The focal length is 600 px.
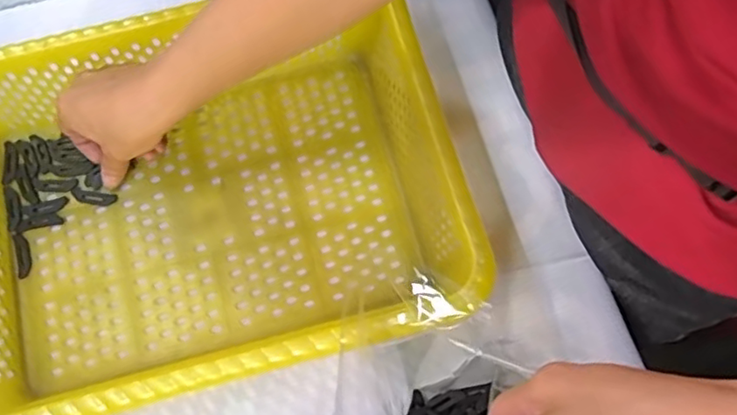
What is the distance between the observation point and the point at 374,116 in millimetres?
491

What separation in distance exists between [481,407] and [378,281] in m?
0.114

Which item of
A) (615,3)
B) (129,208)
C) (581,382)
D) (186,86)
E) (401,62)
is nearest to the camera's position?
(581,382)

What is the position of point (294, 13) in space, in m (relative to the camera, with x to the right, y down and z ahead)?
(-0.042, -0.108, 0.330)

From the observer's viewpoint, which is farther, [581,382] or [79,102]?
[79,102]

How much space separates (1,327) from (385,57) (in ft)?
1.120

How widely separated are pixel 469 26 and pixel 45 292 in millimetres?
402

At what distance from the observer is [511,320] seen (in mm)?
449

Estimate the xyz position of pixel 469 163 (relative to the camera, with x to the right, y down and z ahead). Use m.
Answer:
(0.079, -0.035, 0.481)

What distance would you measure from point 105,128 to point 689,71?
0.337 metres

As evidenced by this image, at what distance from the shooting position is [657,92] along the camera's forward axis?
320mm

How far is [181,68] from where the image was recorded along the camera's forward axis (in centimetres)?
35.9

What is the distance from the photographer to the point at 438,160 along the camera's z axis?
398 mm

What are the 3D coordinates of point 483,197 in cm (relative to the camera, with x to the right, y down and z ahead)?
(8.9, -0.8, 47.5)

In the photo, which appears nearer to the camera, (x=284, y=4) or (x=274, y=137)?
(x=284, y=4)

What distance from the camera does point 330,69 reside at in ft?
1.629

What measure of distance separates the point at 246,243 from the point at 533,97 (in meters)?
0.236

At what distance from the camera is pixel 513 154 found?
0.484 m

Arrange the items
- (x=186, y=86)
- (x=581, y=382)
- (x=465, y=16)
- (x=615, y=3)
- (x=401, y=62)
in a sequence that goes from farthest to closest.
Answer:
1. (x=465, y=16)
2. (x=401, y=62)
3. (x=186, y=86)
4. (x=615, y=3)
5. (x=581, y=382)

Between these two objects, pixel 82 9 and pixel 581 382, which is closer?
pixel 581 382

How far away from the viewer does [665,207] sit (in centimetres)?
36.0

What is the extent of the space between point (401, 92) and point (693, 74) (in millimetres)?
195

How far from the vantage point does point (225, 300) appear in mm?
448
